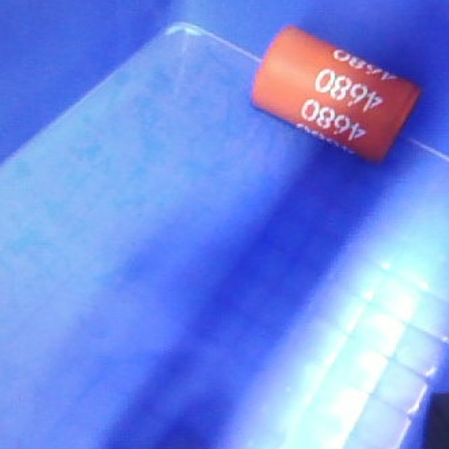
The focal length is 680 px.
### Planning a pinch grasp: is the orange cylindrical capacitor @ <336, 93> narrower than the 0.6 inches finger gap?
No.

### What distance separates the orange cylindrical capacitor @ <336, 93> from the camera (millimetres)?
About 325 millimetres.

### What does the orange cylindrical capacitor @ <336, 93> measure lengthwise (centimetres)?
About 7.5 centimetres.

